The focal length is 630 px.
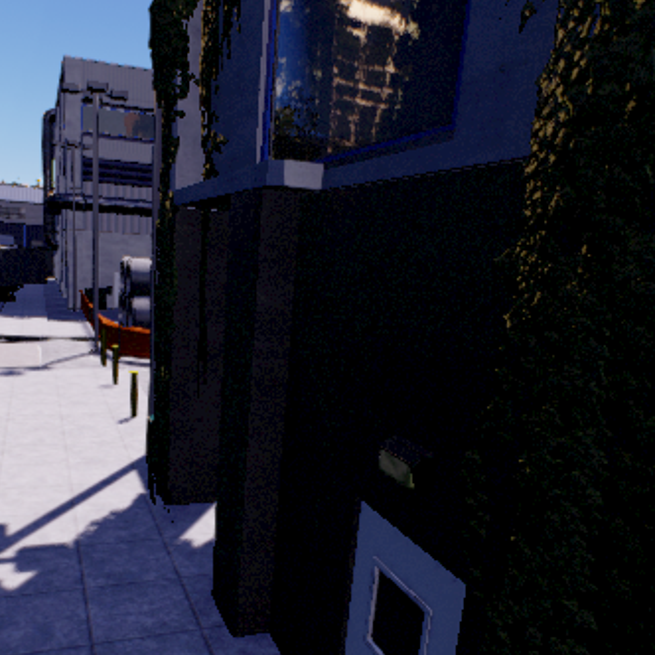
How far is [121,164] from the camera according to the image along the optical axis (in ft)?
137

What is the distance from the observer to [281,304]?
21.6ft

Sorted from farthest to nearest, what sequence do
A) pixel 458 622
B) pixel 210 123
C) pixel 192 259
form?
pixel 192 259 → pixel 210 123 → pixel 458 622

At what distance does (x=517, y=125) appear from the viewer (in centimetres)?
374

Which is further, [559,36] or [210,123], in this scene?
[210,123]

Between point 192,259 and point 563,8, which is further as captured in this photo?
point 192,259

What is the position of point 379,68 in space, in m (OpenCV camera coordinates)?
(0.38, -2.01, 5.43)

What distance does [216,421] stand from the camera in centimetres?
1061

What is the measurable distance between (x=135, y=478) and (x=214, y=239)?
4.82 m

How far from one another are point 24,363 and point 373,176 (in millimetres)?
21215

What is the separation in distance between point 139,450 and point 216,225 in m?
5.69

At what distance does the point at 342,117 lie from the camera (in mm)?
6018

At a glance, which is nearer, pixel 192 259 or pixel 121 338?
pixel 192 259

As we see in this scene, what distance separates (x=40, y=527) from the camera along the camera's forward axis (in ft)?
29.8

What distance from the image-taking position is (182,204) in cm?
929

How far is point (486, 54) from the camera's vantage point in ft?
13.2

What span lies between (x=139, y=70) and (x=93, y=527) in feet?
127

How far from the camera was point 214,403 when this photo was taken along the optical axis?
10.6m

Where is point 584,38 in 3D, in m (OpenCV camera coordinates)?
(1.11, -1.24, 3.12)

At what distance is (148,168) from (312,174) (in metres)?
39.5

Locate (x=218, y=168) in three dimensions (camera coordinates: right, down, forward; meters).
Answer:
(-1.61, -2.21, 9.36)

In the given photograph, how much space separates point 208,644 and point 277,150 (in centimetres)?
567

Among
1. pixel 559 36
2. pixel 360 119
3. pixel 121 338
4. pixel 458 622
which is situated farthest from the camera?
pixel 121 338
